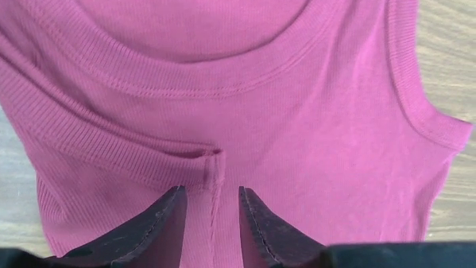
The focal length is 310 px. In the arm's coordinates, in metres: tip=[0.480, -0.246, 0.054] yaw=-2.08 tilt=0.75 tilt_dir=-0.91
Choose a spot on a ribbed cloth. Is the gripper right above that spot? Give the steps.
Ribbed cloth: pixel (141, 80)
Going straight down, the gripper lands at: (196, 178)
Error right in the image ≈ -0.028 m
Error up in the image ≈ 0.053 m
Image right, in the arm's axes = (cos(yaw), sin(yaw)) = (cos(-2.08), sin(-2.08)) = (-0.487, -0.873)
Image up, in the arm's axes = (-sin(yaw), cos(yaw)) = (0.873, -0.487)
Move = error right * image right + error up * image up = -0.028 * (-0.487, -0.873) + 0.053 * (0.873, -0.487) = (0.060, -0.001) m
New position = tip + move = (0.480, -0.246) + (0.060, -0.001) = (0.540, -0.247) m
Length of the move = sqrt(0.060^2 + (-0.001)^2) = 0.060 m
Lined up (within 0.02 m)? 0.060 >= 0.02, so no
